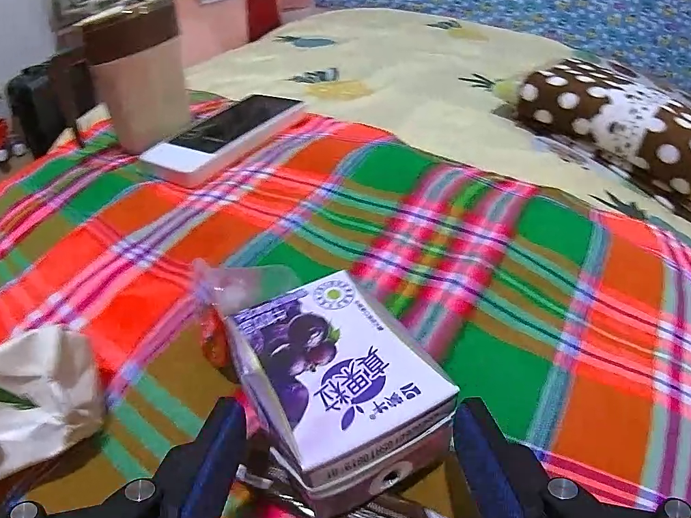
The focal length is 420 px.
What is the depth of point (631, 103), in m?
0.418
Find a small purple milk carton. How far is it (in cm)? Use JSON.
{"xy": [354, 405], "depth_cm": 11.9}
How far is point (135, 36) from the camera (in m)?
0.251
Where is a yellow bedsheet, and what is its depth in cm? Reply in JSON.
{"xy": [369, 79], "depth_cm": 65.6}
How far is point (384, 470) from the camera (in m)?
0.123
